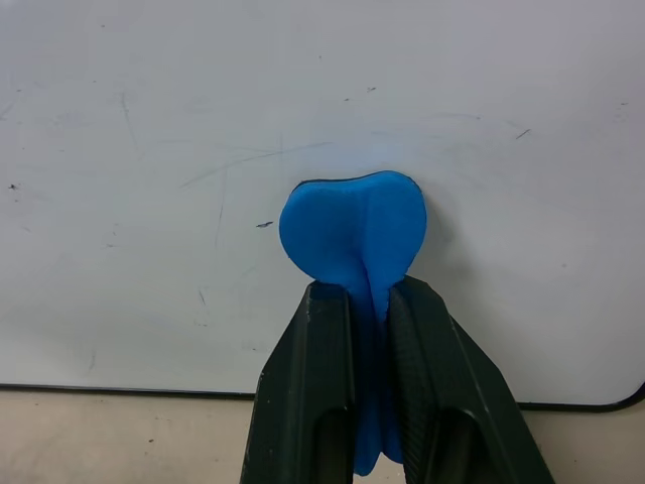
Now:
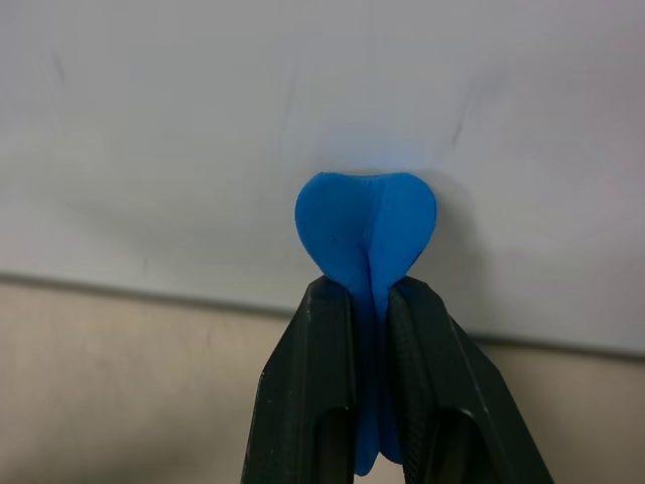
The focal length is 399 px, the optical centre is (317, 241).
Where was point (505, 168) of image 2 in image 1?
hidden
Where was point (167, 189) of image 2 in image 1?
[100, 273]
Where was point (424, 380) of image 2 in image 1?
on the gripper
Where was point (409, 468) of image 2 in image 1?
on the gripper
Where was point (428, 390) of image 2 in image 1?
on the gripper
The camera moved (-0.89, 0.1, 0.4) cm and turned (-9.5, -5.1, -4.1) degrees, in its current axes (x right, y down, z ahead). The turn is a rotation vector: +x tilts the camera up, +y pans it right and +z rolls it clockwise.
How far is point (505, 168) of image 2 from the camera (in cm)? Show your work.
In image 1: hidden, so can't triangulate
Depth by eye ≈ 9.5 cm
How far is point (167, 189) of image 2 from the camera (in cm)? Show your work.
In image 1: (100, 273)
Lens distortion: small
Without the rotation = (100, 273) rotated by (9.5, 5.1, 4.1) degrees = (144, 193)
Shift in x = 144 - 167 = -23 px
Pixels from centre = 144 - 317 = -173 px
Depth = (focal length × move right - pixels from centre × move ahead) / shift = (399 × (-0.89) - (-173) × 0.4) / (-23) = (-355.11 - (-69.2)) / (-23) = -285.91 / (-23) = 12.4 cm
